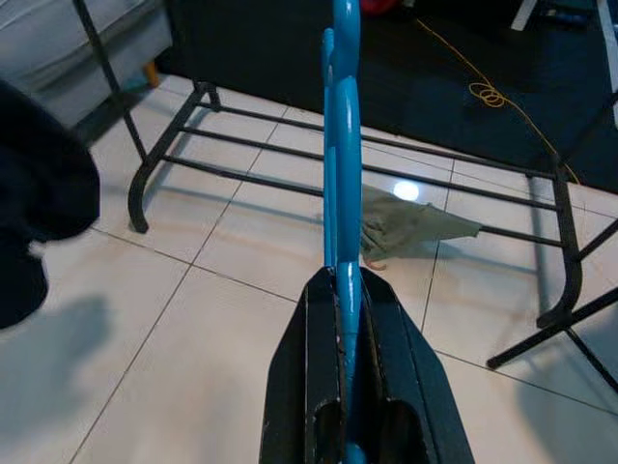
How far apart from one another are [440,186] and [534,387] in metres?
0.530

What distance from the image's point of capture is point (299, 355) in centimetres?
7.4

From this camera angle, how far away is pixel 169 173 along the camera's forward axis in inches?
43.43

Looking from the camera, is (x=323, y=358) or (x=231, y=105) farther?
(x=231, y=105)

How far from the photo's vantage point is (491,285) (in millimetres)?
935

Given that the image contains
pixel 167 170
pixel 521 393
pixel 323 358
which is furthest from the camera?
pixel 167 170

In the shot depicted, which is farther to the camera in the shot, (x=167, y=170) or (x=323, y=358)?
(x=167, y=170)

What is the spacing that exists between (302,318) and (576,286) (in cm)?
92.4

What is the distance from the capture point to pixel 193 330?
0.861 meters

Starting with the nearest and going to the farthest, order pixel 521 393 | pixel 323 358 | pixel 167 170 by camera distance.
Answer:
pixel 323 358, pixel 521 393, pixel 167 170

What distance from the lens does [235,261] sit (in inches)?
37.57

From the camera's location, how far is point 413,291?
3.013 feet

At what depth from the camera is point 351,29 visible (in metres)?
0.084

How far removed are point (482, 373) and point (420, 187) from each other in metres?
0.498

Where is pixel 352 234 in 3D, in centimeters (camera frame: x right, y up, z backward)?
(1.0, -0.1, -8.7)

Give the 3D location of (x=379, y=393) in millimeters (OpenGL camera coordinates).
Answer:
(12, -29, -69)

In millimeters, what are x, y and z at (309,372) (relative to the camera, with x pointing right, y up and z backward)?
(0, -25, -68)

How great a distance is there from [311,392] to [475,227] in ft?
2.897

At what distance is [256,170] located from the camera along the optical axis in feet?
3.658

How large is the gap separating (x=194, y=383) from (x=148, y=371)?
10.1 cm

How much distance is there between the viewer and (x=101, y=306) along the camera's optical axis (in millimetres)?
882
